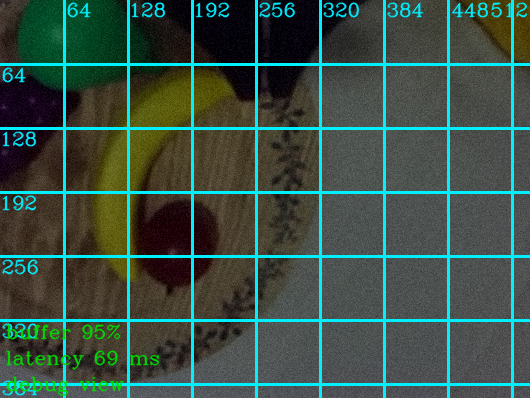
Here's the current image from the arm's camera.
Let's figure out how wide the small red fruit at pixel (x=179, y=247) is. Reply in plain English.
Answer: 5.3 cm, roughly.
